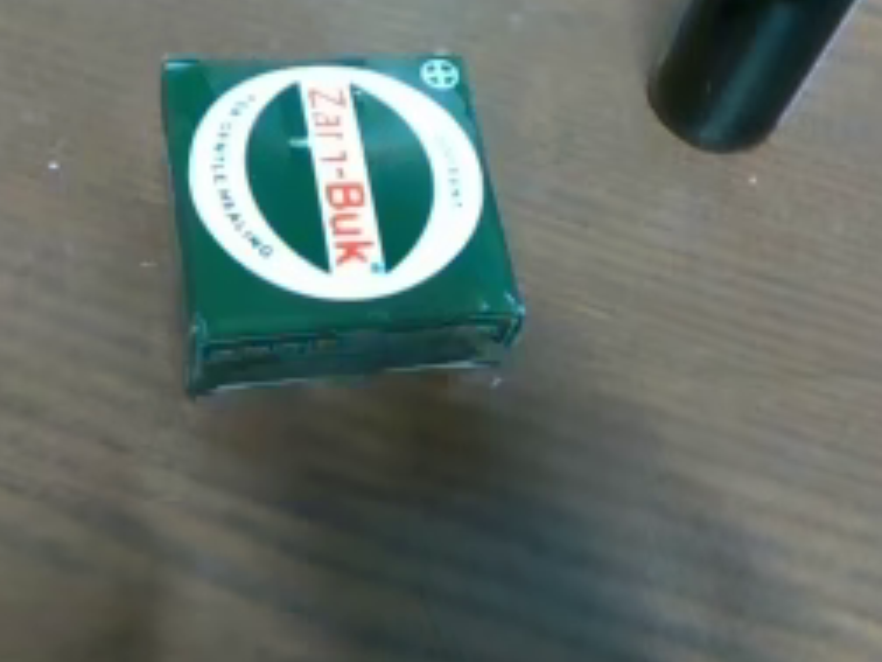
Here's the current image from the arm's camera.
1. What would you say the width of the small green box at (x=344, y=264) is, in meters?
Somewhere near 0.060 meters.
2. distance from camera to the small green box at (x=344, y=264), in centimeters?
Its depth is about 20.6 centimeters.
